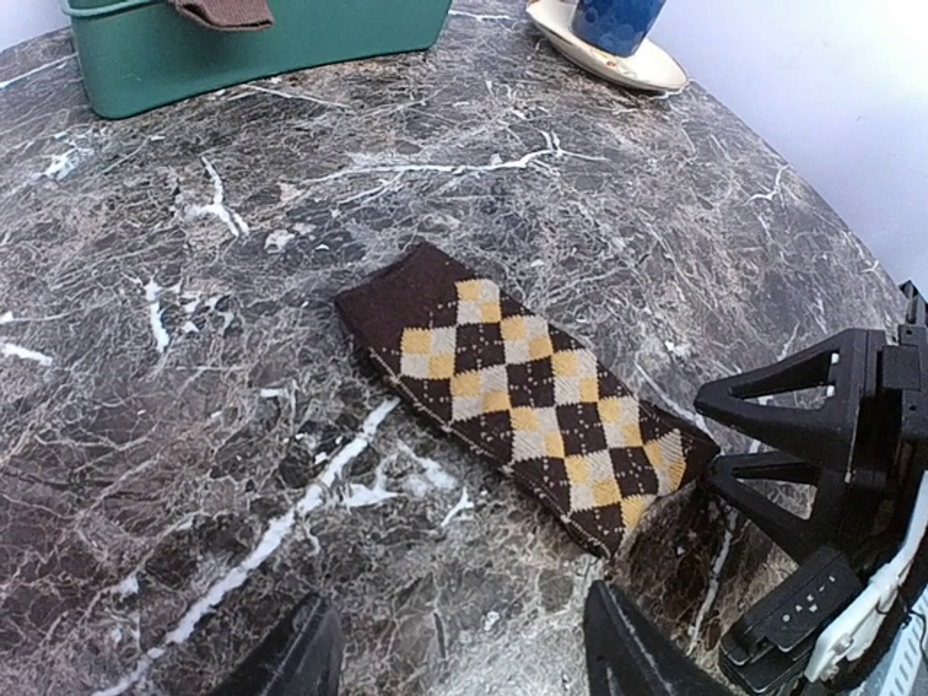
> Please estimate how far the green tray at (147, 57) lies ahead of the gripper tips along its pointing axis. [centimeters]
20.8
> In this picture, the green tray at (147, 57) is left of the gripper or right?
left
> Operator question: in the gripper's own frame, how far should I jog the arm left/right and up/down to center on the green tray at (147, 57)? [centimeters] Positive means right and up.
(-18.4, 15.5)
